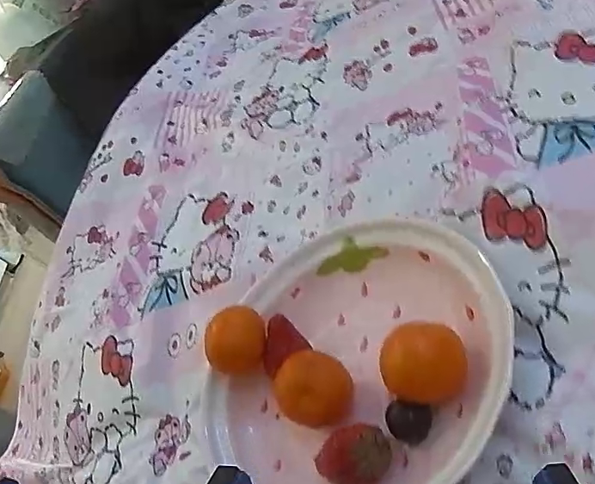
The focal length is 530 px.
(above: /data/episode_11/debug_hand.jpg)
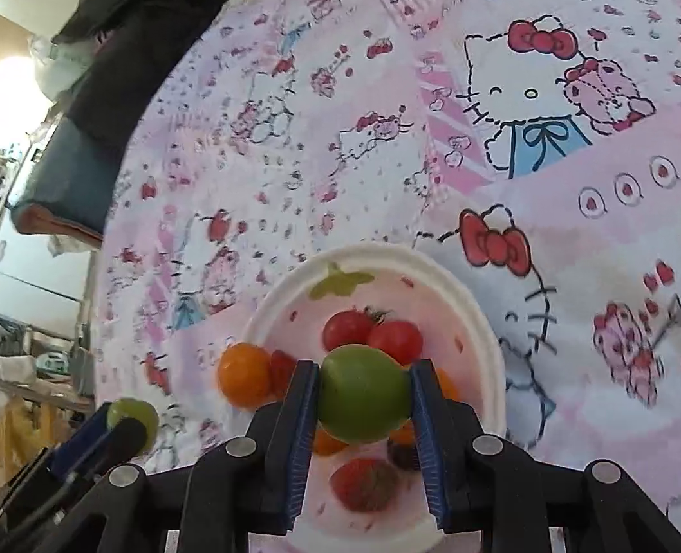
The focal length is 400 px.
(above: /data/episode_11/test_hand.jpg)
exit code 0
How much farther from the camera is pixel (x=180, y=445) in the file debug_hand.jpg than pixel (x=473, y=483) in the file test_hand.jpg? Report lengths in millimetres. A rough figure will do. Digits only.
283
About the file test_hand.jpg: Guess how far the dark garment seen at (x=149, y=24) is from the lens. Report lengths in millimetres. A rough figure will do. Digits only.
747
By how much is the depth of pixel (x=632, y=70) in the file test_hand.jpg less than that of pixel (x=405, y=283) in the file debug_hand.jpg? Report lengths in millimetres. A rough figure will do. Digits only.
152
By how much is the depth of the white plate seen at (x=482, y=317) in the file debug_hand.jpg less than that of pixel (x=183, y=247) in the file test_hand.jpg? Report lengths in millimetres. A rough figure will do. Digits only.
144
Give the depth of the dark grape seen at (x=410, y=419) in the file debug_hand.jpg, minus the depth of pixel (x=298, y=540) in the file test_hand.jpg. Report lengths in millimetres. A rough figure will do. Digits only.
48
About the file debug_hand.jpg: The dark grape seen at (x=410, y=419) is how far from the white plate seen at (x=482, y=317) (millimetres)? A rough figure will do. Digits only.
66
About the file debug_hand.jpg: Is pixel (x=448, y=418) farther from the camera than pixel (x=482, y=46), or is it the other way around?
pixel (x=482, y=46)
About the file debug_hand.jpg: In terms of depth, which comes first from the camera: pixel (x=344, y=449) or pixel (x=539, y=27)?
pixel (x=344, y=449)
